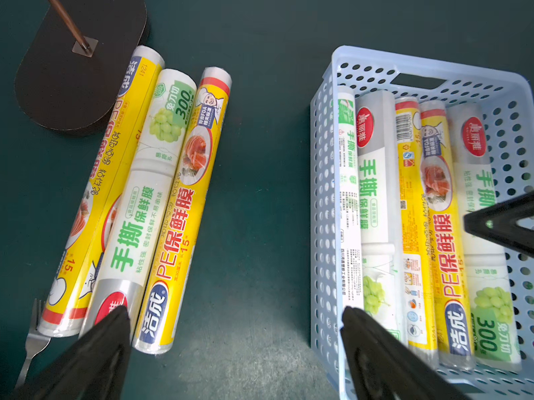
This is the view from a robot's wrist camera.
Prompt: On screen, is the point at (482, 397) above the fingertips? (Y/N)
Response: N

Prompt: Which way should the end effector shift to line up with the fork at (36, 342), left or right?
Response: left

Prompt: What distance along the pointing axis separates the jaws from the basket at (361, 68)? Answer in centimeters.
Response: 24.2

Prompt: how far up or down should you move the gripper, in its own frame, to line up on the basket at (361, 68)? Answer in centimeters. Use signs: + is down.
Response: -9.2

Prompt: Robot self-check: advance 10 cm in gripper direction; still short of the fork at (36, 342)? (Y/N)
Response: N

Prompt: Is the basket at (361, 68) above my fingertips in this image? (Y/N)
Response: Y

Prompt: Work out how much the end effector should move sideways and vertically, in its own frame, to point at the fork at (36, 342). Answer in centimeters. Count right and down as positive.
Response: -21.3, 15.0

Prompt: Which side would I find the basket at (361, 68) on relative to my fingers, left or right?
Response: right

